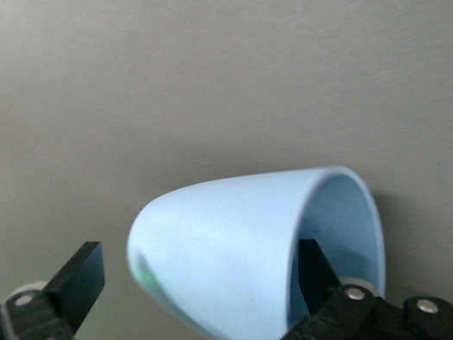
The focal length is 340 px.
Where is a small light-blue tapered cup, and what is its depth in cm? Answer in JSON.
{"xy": [212, 246], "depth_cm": 11.8}
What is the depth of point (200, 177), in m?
0.214
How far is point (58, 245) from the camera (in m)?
0.312
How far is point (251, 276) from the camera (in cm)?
10.6
